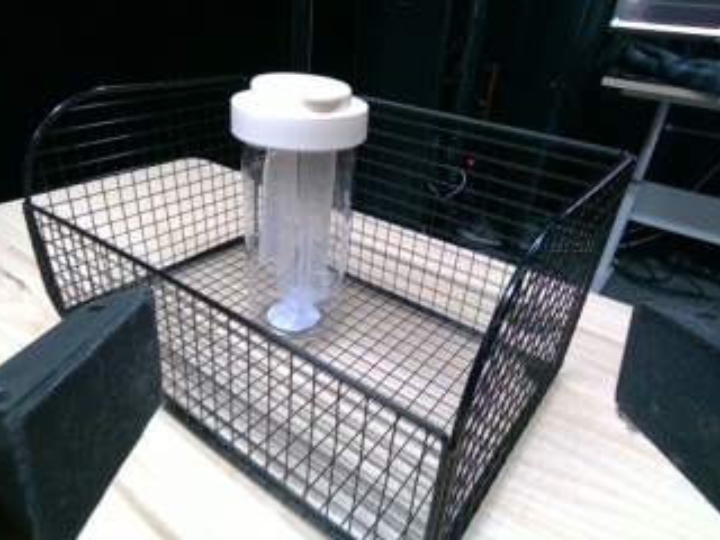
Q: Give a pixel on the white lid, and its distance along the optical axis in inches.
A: [300, 109], 10.8in
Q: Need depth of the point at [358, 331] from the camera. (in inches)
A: ~15.3in
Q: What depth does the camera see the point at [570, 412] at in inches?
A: ~13.2in
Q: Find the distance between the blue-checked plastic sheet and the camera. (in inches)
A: No blue-checked plastic sheet in view
